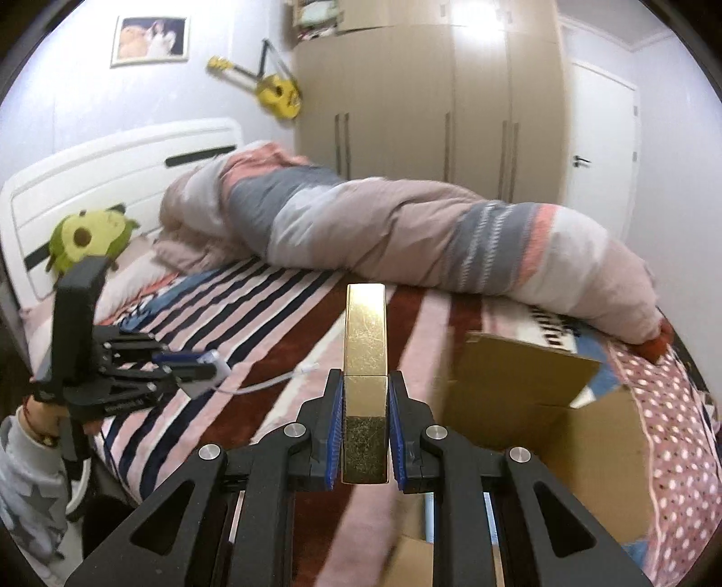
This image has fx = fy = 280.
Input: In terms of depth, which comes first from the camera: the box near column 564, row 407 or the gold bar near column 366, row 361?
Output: The gold bar
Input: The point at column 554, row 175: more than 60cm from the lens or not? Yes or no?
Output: Yes
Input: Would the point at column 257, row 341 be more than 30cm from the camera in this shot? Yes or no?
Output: Yes
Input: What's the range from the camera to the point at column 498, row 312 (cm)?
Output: 54.1cm
